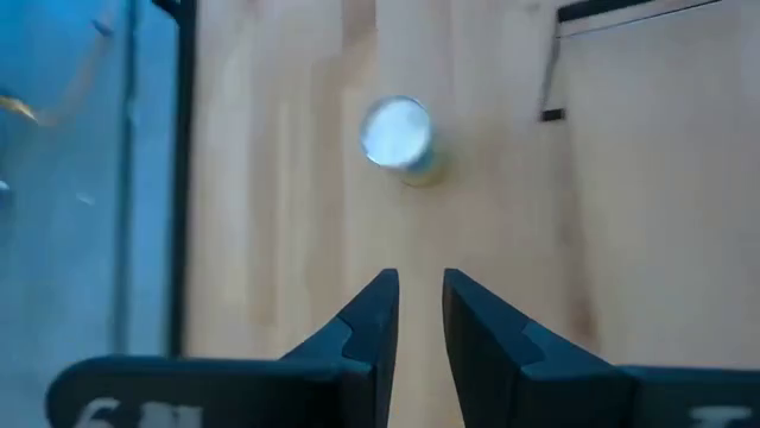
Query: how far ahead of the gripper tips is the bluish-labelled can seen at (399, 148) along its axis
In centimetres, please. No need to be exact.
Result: Approximately 26 cm.
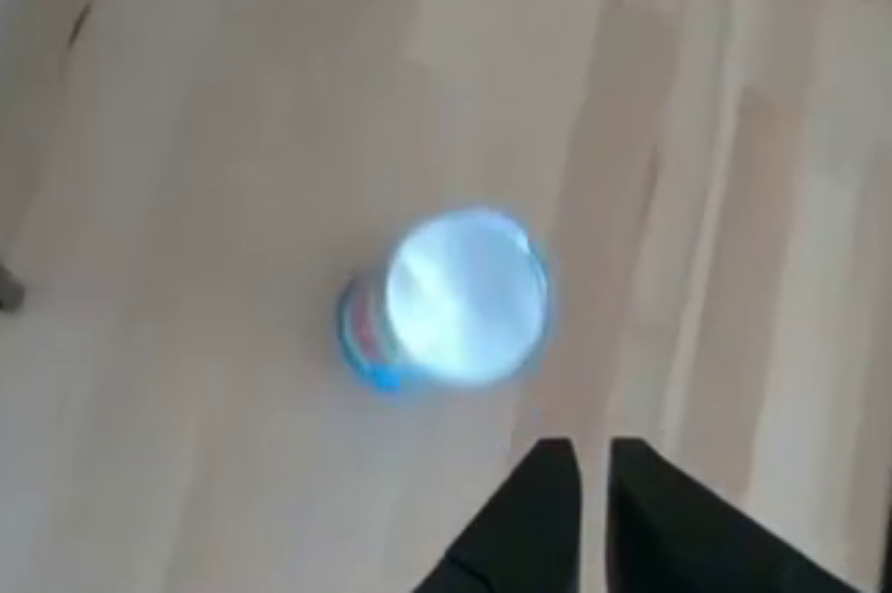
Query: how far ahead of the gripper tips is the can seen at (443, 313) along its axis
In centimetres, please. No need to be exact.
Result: Approximately 22 cm.
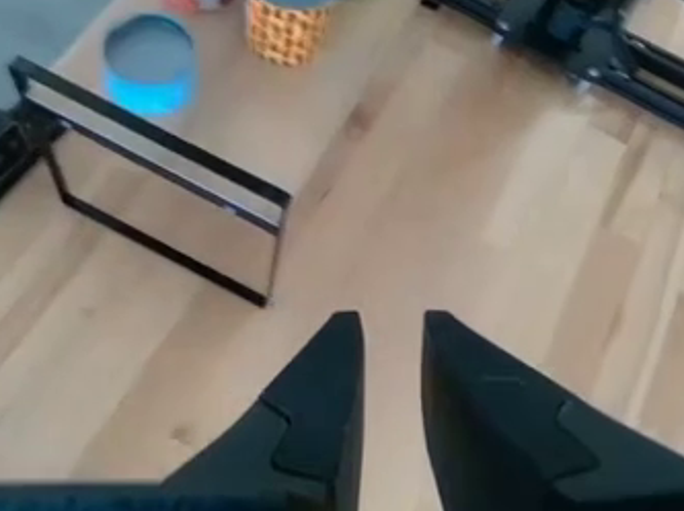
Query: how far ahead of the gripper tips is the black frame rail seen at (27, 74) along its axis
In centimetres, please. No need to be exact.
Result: Approximately 33 cm.
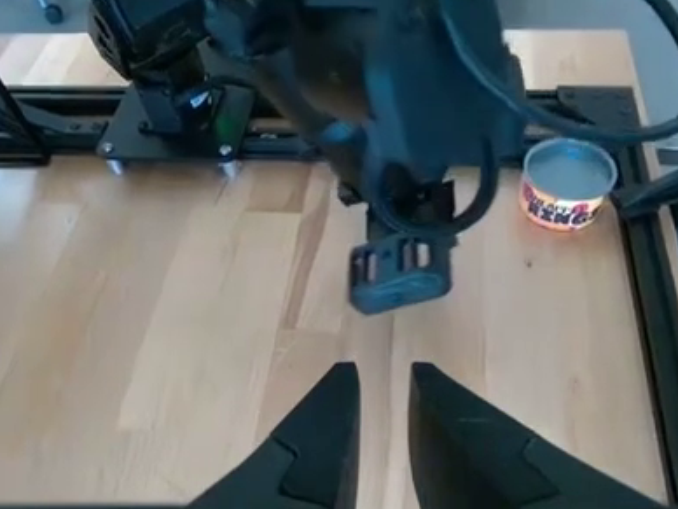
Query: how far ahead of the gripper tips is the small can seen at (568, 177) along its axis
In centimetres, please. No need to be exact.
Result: Approximately 32 cm.
